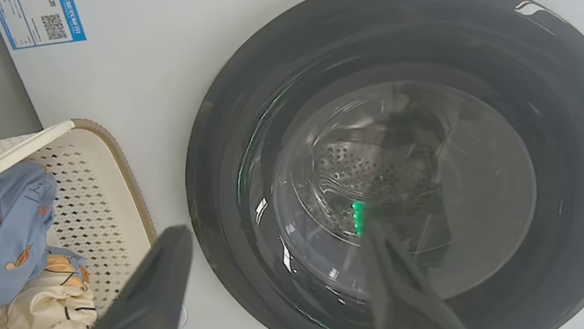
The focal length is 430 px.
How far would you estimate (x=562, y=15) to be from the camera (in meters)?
0.360

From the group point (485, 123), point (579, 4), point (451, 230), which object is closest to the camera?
point (579, 4)

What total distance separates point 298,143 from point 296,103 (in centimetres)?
6.5

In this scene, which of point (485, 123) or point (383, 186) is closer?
point (485, 123)

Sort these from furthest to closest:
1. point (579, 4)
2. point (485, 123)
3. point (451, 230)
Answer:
1. point (451, 230)
2. point (485, 123)
3. point (579, 4)

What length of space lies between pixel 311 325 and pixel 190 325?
20.0 centimetres

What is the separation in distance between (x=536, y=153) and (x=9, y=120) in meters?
0.581

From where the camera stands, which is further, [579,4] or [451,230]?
[451,230]

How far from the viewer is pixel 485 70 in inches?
15.00

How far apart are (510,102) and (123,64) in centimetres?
38.7

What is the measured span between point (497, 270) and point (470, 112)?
0.189 metres

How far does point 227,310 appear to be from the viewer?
2.016 feet

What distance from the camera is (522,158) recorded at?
1.404 ft

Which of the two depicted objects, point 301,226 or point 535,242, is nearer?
point 535,242

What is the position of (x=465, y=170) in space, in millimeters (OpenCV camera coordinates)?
(191, 8, 476)

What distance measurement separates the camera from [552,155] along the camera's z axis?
0.406m

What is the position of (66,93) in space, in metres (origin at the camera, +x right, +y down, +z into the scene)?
(-0.255, -0.079, 0.475)

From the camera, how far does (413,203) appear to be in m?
0.522

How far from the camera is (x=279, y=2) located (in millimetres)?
392

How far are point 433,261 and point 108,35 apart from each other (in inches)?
17.71

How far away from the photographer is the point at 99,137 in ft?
1.539

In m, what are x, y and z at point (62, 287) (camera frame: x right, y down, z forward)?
(-0.247, 0.133, 0.455)

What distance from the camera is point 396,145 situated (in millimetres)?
491
